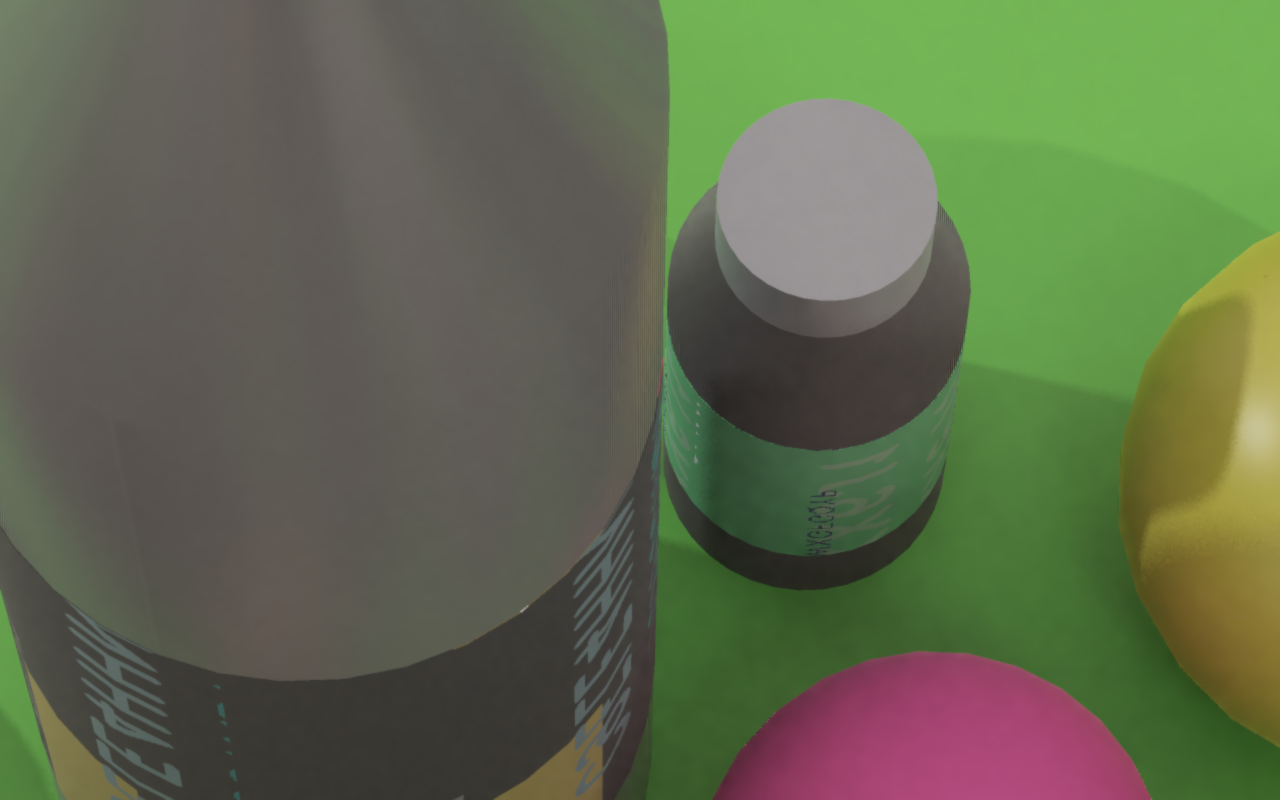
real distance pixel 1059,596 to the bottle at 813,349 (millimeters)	90
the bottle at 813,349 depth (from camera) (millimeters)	805
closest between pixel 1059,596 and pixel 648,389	pixel 648,389
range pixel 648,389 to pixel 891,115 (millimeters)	210
